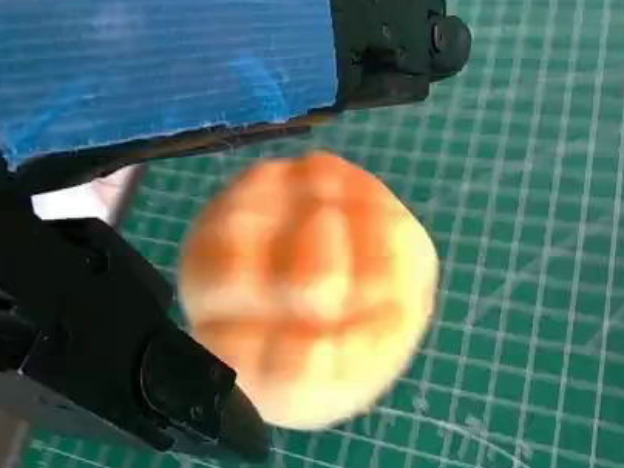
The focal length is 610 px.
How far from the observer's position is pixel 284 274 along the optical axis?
149mm

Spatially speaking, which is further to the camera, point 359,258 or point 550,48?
point 550,48

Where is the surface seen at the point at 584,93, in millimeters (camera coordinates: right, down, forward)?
(93, -48, 202)

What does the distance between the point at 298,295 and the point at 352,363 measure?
21 millimetres

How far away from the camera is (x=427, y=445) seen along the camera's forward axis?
0.566 ft

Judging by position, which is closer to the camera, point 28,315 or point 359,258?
point 28,315

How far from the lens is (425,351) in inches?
7.21

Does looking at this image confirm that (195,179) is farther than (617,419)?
Yes

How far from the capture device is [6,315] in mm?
72

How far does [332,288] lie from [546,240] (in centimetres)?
7.9

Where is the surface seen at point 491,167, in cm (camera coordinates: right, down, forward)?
(6.1, -2.2, 20.1)

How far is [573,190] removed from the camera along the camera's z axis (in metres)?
0.189

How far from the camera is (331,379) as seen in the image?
0.150m

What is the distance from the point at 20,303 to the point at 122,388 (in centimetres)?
1.9

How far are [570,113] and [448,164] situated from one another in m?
0.044

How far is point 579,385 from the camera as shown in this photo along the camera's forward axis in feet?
0.548

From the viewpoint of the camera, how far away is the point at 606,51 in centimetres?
20.6

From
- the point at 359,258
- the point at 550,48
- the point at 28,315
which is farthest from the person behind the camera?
the point at 550,48

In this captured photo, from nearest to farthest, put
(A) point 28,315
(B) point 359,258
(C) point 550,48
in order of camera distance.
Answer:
(A) point 28,315
(B) point 359,258
(C) point 550,48

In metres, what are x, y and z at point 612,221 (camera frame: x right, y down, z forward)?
(0.092, -0.004, 0.182)

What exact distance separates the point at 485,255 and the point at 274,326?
0.250ft

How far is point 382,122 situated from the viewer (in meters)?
0.220

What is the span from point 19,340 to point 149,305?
19 millimetres
